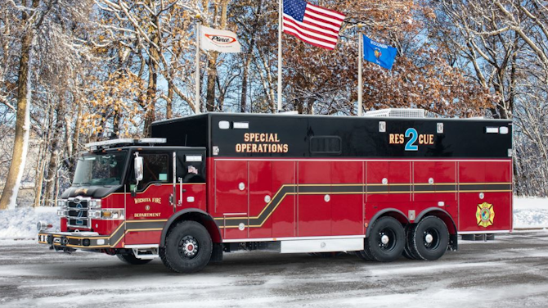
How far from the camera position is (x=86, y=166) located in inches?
545

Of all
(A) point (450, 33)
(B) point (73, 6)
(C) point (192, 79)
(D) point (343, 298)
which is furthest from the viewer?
(A) point (450, 33)

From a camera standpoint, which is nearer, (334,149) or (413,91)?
(334,149)

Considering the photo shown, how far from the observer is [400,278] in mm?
13055

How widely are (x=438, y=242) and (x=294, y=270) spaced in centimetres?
365

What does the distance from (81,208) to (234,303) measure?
4221 millimetres

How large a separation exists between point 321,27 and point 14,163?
13.0 metres

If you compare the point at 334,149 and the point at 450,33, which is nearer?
the point at 334,149

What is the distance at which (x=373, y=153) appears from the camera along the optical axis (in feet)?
49.8

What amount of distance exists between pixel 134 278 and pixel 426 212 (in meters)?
6.52

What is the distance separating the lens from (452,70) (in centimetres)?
3514

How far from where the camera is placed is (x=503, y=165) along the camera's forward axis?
53.9 ft

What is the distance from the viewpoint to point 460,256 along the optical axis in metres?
16.4

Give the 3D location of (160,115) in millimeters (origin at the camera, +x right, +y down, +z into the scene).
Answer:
(-6656, -2235, 41470)

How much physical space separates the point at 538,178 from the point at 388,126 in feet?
122

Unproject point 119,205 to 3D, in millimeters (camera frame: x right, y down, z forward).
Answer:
(-2797, 927, 12806)

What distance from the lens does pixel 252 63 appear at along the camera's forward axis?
42.0 m

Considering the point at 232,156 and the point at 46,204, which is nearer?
the point at 232,156

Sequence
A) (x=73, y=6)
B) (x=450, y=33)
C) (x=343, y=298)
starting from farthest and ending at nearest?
(x=450, y=33) → (x=73, y=6) → (x=343, y=298)

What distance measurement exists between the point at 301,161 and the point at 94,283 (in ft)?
15.5

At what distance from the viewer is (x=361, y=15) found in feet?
109

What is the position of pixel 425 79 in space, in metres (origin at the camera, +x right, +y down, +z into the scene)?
(7.11, -3.51, 33.11)

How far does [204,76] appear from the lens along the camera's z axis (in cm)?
3679
